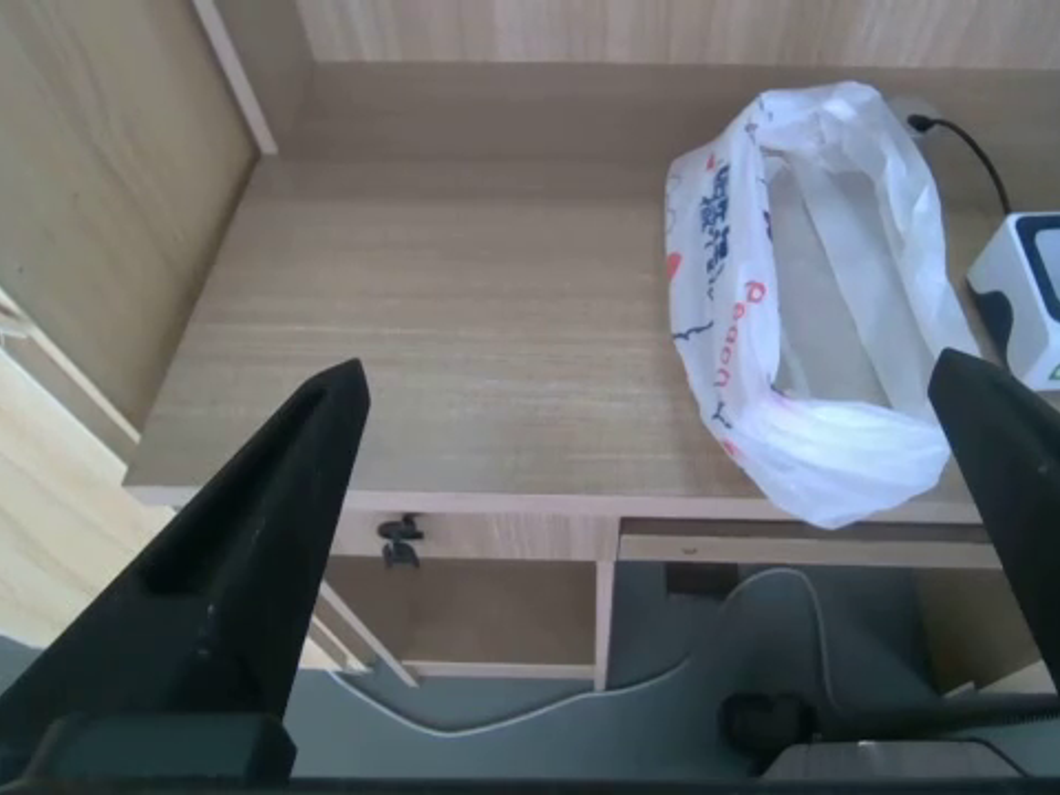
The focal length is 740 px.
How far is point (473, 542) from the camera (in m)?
0.541
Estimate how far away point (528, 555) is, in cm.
56.3
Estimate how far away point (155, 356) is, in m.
0.521
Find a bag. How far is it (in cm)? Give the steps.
Pixel: (815, 310)
Edge pixels: (676, 342), (944, 273)
Size in the image = sqrt((944 - 676)^2 + (342 - 273)^2) = 277 px
Physical size: about 18.3 cm
Depth = focal length * physical size / size in the image = 740 * 18.3 / 277 = 48.9 cm
